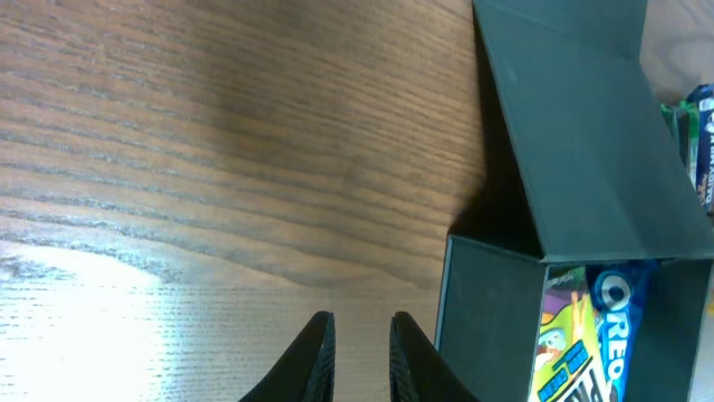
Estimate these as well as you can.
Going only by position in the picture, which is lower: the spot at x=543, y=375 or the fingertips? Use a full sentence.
In the picture, the spot at x=543, y=375 appears lower than the fingertips.

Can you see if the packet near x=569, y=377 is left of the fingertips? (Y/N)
N

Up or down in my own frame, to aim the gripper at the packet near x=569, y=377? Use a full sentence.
In the gripper's own frame, pointing straight at the packet near x=569, y=377 requires the gripper to move down.

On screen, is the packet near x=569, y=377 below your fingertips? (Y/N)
Y.

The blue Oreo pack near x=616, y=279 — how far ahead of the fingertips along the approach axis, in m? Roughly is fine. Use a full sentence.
The forward offset of the blue Oreo pack near x=616, y=279 from the gripper's fingertips along the gripper's pointing direction is 0.17 m.

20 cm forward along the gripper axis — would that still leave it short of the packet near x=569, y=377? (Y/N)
N

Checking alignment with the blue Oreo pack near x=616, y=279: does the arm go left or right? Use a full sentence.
Horizontally, the blue Oreo pack near x=616, y=279 is offset from the gripper to the right.

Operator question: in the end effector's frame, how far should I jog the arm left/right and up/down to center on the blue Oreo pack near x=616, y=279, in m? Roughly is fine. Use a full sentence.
The alignment correction needed for the blue Oreo pack near x=616, y=279 in the tool frame is 0.22 m right and 0.12 m down.

